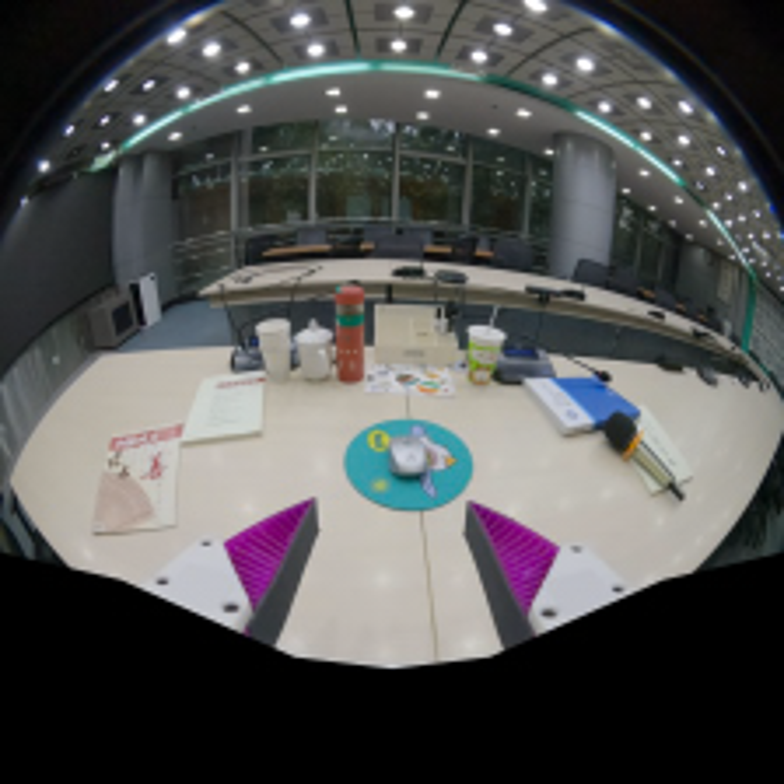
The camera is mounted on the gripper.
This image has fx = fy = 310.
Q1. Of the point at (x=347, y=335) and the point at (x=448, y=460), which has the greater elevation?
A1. The point at (x=347, y=335)

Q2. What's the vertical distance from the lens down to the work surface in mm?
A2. Roughly 379mm

